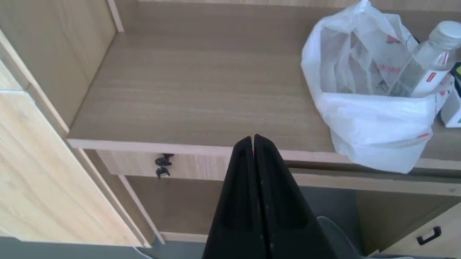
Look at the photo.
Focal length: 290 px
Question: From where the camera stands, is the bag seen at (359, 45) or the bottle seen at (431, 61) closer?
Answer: the bottle

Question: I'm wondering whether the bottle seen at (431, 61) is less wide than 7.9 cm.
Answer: yep

